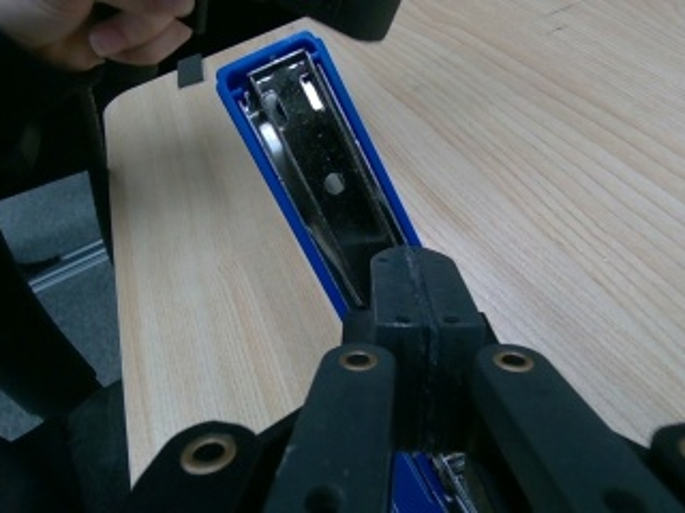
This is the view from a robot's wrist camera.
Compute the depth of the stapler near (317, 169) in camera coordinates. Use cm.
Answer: 10 cm.
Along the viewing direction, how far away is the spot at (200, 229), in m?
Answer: 0.25 m.
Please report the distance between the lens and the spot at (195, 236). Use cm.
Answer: 25 cm.
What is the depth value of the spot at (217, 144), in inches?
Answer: 12 in.
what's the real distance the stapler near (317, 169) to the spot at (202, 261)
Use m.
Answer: 0.15 m.
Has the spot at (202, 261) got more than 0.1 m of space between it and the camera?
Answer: Yes.
